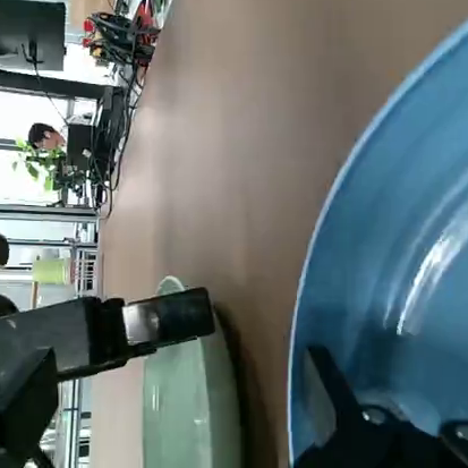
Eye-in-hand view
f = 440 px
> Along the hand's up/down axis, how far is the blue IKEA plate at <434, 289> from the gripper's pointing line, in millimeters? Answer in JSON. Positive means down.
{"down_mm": -33}
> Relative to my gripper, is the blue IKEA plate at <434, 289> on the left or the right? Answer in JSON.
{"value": "right"}
